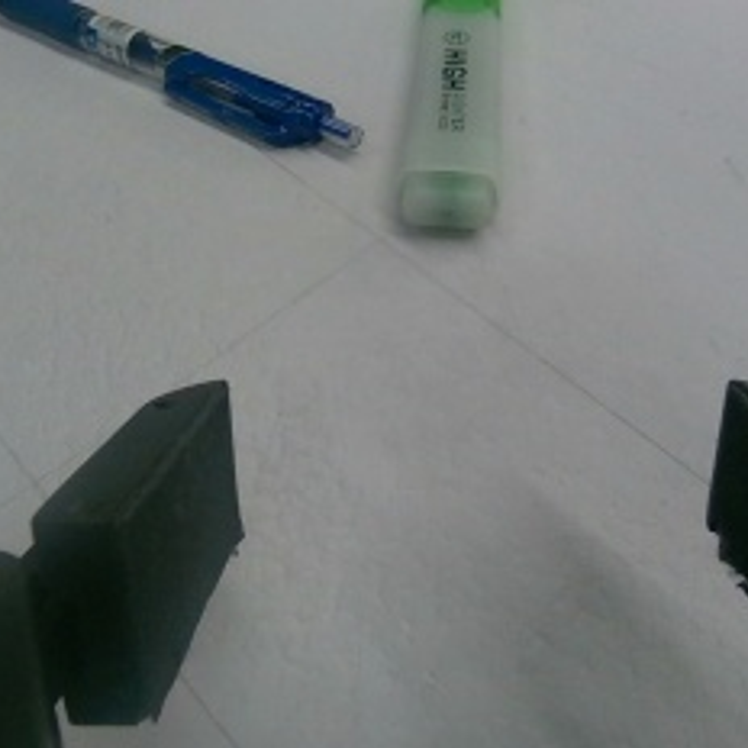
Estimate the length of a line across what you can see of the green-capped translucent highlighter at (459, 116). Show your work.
Actual span ≈ 2.3 cm
Opposite edges: (408, 112), (498, 119)
Span in the image = √((498 − 408)² + (119 − 112)²) = 90 px
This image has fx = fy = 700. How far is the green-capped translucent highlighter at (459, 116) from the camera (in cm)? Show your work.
Depth = focal length × actual span ÷ span in the image = 700 × 2.3 ÷ 90 = 17.9 cm
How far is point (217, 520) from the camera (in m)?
0.089
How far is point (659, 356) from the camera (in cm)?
15.3
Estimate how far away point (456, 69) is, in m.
0.185
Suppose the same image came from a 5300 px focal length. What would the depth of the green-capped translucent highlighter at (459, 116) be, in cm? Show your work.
Depth = focal length × actual span ÷ span in the image = 5300 × 2.3 ÷ 90 = 135.4 cm
